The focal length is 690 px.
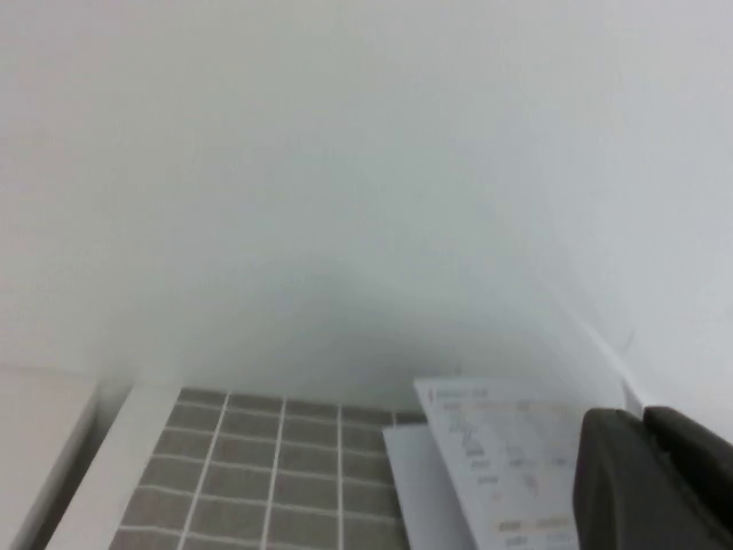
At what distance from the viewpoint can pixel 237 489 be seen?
518 millimetres

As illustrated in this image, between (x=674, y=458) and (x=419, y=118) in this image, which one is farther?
(x=419, y=118)

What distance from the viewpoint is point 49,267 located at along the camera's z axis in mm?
590

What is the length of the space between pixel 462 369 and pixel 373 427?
0.099 meters

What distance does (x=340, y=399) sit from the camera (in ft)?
2.158

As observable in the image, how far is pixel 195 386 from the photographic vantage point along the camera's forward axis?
2.124 ft

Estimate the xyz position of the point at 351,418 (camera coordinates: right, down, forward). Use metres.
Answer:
(-0.010, 0.127, 0.649)

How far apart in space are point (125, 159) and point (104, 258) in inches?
3.57

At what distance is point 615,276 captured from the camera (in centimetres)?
61.7

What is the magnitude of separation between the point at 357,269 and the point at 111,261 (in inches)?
8.25

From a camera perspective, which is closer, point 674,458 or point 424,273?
point 674,458

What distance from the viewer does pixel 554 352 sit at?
0.646 meters

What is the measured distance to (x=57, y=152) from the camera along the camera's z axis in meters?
0.548

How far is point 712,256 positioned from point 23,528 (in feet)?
1.913

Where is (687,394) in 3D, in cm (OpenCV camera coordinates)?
(31.4, 10.8, 67.4)

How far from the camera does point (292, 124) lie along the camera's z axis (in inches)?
21.45

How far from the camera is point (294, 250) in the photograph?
0.591 metres

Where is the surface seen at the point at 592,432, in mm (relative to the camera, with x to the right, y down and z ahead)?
(35, 22, 105)

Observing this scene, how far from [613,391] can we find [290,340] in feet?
1.024

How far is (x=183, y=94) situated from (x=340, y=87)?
0.394 feet

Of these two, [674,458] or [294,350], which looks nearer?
[674,458]
